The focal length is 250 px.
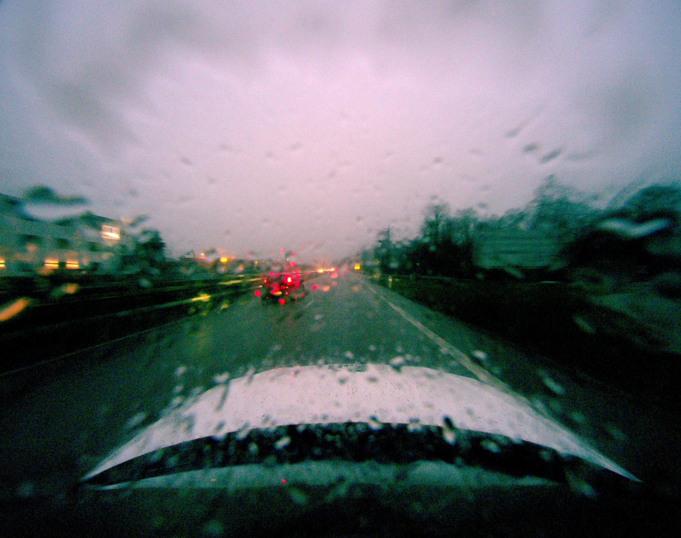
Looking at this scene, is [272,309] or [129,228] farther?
[129,228]

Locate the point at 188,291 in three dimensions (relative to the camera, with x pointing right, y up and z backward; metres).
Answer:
(-6.59, -0.98, -10.70)

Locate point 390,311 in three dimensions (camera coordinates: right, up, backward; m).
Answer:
(5.73, -5.50, -32.58)

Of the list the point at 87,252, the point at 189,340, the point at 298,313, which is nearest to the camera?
the point at 189,340

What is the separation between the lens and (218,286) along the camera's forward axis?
44.0 feet

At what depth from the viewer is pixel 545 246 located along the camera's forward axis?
373 inches

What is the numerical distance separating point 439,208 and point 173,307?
11.4 m

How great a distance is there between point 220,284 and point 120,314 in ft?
18.1

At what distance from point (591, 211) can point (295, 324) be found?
10721 mm

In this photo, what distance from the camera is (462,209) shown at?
395 inches

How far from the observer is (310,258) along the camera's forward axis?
221 ft

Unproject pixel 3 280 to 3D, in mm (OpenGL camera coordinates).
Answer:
(-35642, -1329, -26559)

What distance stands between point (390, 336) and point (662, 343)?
4.04 m

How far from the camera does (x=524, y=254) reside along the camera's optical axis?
9.59 m

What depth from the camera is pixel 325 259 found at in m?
67.8

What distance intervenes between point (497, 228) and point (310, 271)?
5966 centimetres

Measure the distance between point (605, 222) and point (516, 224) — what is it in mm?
3136

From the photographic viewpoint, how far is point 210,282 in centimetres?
1200

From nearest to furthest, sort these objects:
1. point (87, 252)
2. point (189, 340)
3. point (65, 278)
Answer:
1. point (189, 340)
2. point (65, 278)
3. point (87, 252)

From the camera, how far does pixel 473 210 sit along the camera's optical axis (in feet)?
28.4

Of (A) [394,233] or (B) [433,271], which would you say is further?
(A) [394,233]

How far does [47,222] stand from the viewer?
102ft

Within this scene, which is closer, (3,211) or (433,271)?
(433,271)
